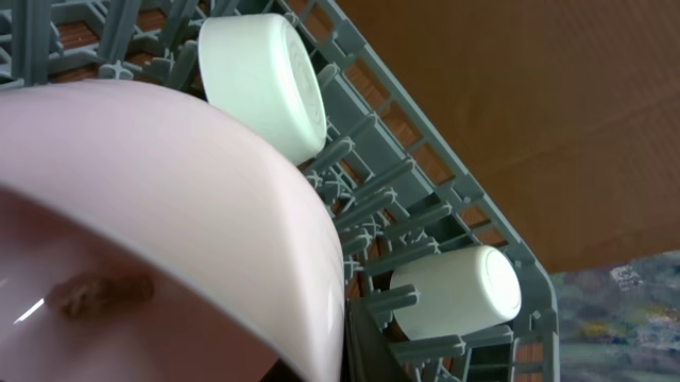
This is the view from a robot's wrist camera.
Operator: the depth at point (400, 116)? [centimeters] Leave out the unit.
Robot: 30.2
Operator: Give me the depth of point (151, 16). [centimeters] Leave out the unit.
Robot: 28.4
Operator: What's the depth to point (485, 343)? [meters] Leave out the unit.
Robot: 0.280
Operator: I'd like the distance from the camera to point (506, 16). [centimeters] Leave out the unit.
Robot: 38.1
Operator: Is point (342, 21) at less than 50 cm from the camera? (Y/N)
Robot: Y
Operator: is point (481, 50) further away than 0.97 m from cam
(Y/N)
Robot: N
